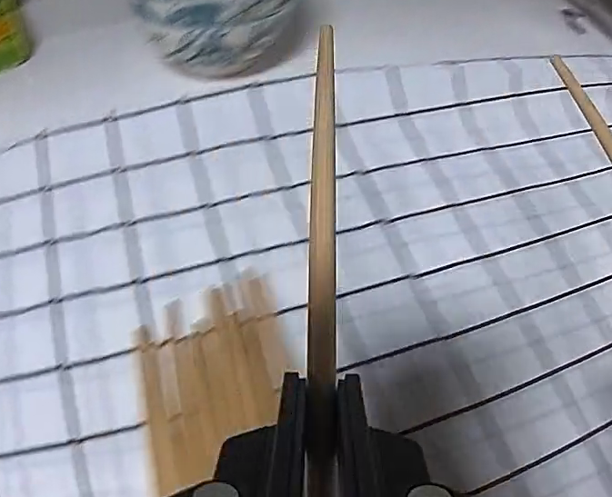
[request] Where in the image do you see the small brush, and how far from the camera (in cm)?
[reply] The camera can't see the small brush from here.
[request] Locate the checked cloth with one point.
[reply] column 4, row 278
